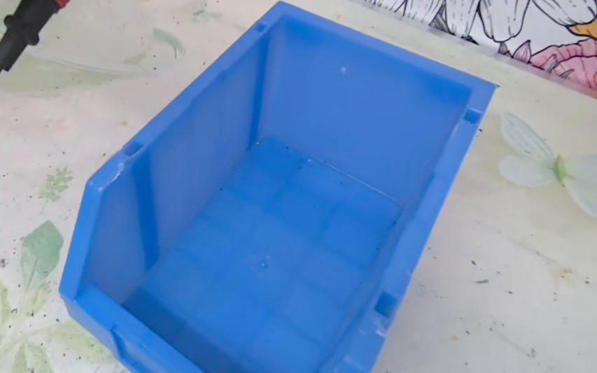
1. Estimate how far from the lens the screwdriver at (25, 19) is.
163 millimetres.
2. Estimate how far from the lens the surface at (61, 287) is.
238 millimetres.
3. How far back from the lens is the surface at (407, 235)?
243 millimetres.
